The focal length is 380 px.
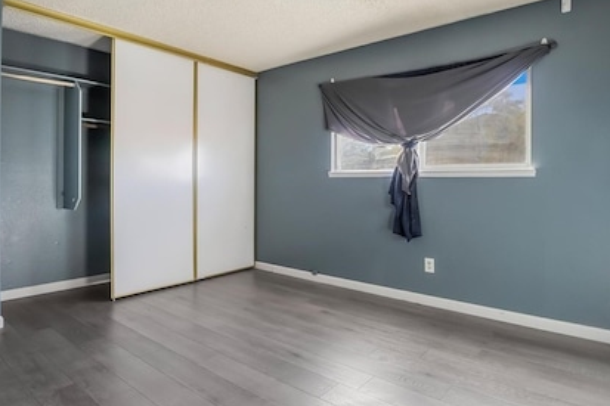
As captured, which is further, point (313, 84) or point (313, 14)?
point (313, 84)

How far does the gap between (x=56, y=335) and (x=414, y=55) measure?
12.3 ft

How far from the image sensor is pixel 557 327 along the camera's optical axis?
2.99 meters

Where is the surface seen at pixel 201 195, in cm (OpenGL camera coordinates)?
(-119, 9, -415)

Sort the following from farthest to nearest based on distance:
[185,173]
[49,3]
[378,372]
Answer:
[185,173]
[49,3]
[378,372]

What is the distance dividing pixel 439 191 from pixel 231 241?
2.42 metres

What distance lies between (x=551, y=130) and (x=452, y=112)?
0.70 meters

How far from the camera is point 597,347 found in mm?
2759

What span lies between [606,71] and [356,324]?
2523mm

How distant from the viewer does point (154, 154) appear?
364 cm

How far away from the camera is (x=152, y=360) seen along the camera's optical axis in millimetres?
2288

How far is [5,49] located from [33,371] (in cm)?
284

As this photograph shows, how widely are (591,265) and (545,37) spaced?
1695 millimetres

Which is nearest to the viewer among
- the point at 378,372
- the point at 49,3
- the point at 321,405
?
the point at 321,405

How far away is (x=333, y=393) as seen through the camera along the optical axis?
2.05m

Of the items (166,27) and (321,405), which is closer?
(321,405)

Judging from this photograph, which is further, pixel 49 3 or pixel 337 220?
pixel 337 220

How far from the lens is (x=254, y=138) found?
4813 mm

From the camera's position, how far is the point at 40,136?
3.42 metres

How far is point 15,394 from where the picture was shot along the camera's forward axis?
72.9 inches

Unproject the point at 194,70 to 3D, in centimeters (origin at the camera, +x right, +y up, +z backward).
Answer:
(-123, 147, -397)

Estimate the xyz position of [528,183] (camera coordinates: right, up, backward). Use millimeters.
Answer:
(1684, 161, -3070)

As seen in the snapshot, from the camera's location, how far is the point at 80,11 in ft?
9.37
